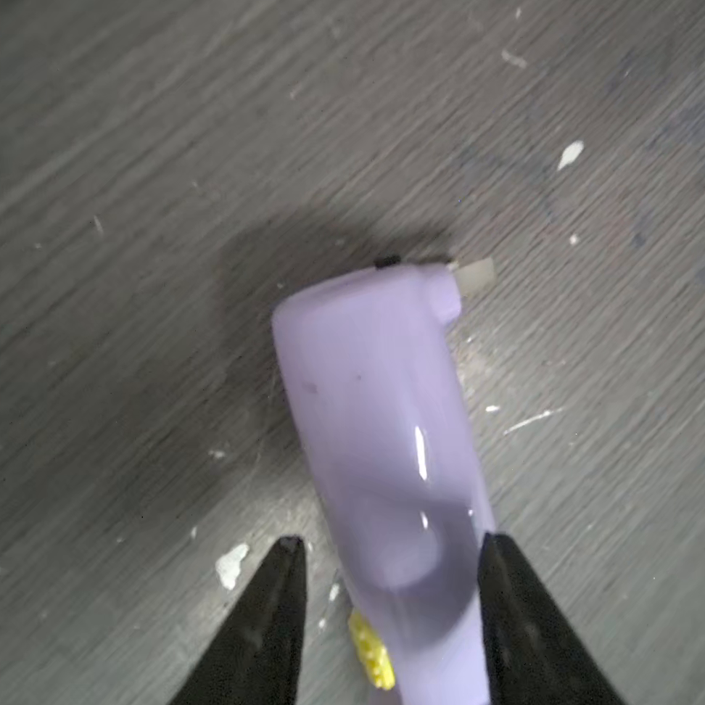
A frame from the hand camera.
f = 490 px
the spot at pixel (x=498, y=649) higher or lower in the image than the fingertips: lower
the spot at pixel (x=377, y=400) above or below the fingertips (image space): above
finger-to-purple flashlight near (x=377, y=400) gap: 3.3 cm
